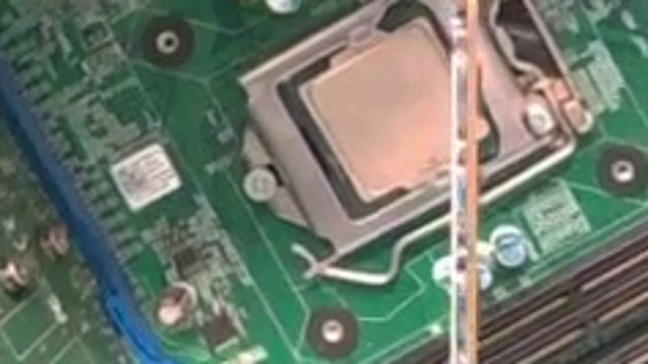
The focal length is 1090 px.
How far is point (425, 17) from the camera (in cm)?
23.8
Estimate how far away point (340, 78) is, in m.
0.238
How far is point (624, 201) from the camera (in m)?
0.246
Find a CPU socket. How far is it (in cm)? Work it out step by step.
Position in the image: (351, 108)
Opposite edges: (275, 170), (549, 33)
Size in pixels = √((549 − 275)² + (170 − 33)²) = 306 px
Physical size ≈ 6.8 cm
Distance = focal length × physical size / size in pixels = 1090 × 6.8 / 306 = 24.2 cm
